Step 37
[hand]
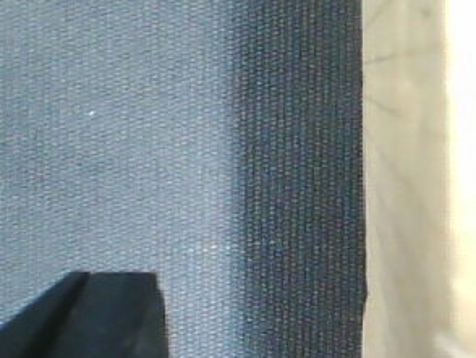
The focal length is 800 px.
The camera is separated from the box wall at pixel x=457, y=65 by 7.6 cm.
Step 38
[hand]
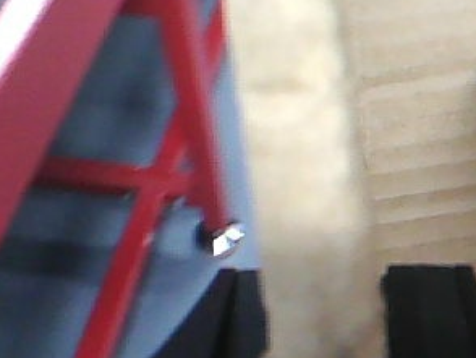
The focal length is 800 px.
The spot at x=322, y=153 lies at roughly 7.8 cm from the camera.
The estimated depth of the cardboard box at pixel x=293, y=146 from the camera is 7.8 cm.
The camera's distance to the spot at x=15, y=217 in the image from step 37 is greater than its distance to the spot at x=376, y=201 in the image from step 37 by 11.1 cm.
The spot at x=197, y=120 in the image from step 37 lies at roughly 24.1 cm from the camera.
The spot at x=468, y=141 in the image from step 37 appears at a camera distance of 7.5 cm.
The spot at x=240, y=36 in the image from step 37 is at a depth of 23.6 cm.
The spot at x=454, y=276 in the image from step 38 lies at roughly 10.1 cm from the camera.
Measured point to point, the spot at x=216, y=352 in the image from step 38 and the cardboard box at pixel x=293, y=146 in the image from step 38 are 2.7 cm apart.
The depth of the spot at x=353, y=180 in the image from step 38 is 7.9 cm.
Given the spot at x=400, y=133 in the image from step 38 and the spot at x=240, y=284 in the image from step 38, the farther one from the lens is the spot at x=400, y=133 in the image from step 38.
